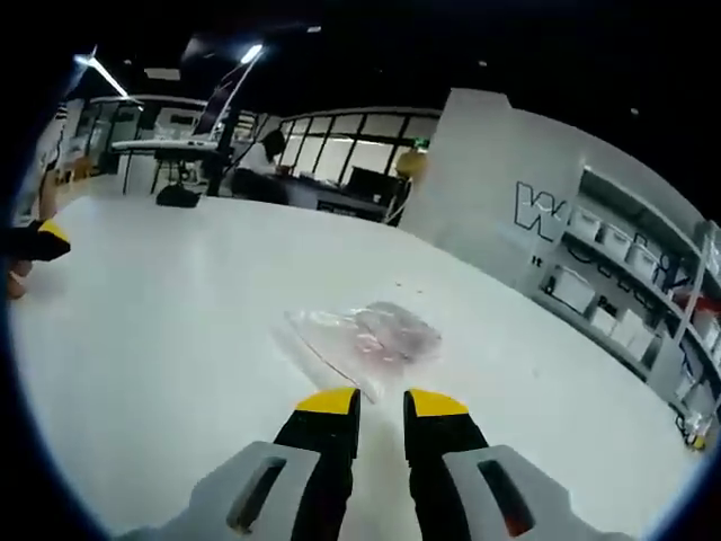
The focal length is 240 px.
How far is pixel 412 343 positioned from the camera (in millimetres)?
209

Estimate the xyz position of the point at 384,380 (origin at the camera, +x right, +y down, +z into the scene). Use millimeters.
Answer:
(8, 70, 160)

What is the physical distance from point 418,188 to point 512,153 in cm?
115.5

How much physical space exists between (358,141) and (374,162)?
0.612m

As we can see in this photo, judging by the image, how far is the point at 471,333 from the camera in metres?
0.288

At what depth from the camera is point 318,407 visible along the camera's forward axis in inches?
3.28

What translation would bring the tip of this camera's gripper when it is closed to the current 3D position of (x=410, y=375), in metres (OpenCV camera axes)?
(0.017, 0.018, 0.047)

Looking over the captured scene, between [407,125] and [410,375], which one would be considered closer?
[410,375]

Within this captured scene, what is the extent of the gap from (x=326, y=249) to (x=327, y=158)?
4.545 m

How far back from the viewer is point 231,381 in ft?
0.359

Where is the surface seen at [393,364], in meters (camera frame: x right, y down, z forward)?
(0.015, 0.066, 0.181)

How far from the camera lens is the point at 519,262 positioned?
2080 millimetres

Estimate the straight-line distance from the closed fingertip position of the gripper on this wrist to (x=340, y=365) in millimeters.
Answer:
47

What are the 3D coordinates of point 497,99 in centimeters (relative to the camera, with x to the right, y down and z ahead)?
(139.2, -204.9, 186.2)

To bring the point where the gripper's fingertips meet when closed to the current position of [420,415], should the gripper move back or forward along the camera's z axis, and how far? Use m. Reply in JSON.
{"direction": "back", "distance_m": 0.047}

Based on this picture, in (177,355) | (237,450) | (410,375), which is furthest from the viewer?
(410,375)

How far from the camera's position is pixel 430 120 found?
294.6cm

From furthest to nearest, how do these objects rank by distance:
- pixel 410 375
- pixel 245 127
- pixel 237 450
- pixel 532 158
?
pixel 245 127 > pixel 532 158 > pixel 410 375 > pixel 237 450

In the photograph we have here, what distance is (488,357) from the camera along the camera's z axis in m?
0.240

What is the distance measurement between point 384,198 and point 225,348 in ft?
8.506

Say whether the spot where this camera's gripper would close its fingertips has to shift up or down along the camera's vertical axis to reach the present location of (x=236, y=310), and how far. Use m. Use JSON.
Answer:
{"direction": "up", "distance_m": 0.032}

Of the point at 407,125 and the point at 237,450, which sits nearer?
the point at 237,450

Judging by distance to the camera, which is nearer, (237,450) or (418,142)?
(237,450)

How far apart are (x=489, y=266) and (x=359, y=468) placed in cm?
250.6

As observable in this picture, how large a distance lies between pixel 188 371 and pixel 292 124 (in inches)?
231.55

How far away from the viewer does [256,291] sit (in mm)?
204

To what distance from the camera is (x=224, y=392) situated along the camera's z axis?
0.100 meters
